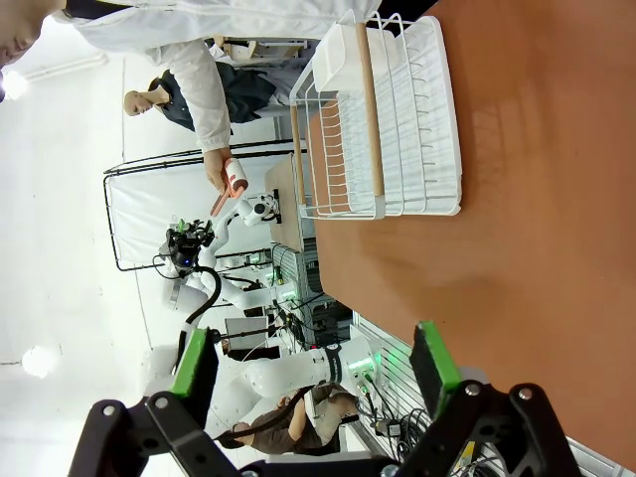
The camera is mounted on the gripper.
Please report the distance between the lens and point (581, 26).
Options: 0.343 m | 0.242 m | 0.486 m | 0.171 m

0.242 m

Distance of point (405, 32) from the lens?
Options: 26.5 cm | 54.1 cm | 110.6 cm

54.1 cm

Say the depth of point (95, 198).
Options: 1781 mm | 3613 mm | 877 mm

3613 mm

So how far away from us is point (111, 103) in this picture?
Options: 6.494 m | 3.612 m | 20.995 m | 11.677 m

3.612 m

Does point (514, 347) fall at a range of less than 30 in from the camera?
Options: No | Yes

Yes

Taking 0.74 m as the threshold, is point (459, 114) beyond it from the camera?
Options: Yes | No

No

